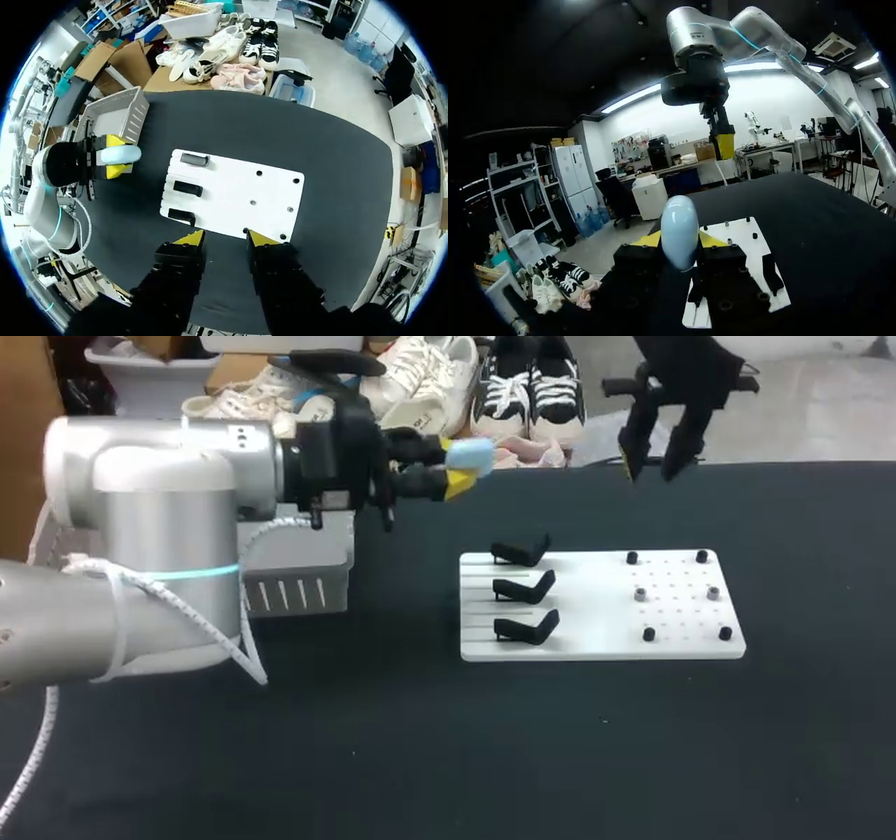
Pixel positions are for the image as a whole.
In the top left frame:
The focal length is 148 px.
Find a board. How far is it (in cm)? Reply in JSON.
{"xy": [234, 195], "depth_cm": 29.8}
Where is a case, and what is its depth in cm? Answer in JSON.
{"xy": [121, 155], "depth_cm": 14.5}
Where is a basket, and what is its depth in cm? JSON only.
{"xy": [116, 115], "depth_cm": 38.7}
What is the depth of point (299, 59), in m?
1.14
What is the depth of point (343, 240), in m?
0.26
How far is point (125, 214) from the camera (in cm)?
33.6
